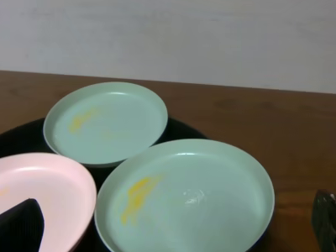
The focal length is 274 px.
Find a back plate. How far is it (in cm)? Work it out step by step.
Position in the image: (106, 123)
Edge pixels: (50, 148), (159, 97)
Size in the image = √((159 − 50)² + (148 − 97)²) = 120 px
Physical size ≈ 17.8 cm
Depth = focal length × physical size / size in the image = 274 × 17.8 / 120 = 40.6 cm
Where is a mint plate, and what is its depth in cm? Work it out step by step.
Position in the image: (185, 203)
Edge pixels: (96, 204), (275, 204)
Size in the image = 275 − 96 = 179 px
Physical size ≈ 18.2 cm
Depth = focal length × physical size / size in the image = 274 × 18.2 / 179 = 27.9 cm
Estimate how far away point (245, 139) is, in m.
0.42
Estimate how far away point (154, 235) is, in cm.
26.9
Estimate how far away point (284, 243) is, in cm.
27.3
